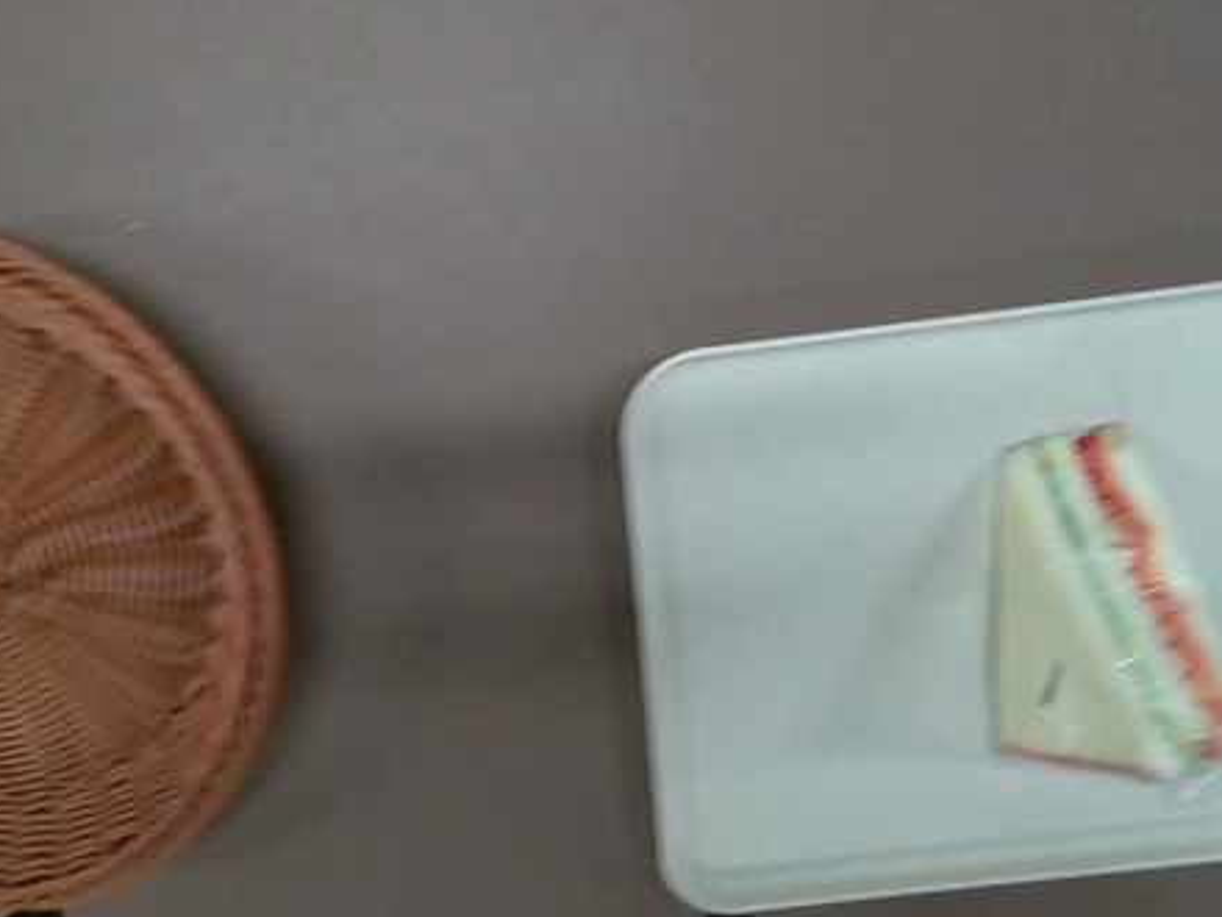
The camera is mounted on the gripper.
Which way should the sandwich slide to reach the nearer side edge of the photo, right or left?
Right
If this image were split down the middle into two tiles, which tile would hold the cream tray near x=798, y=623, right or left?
Right
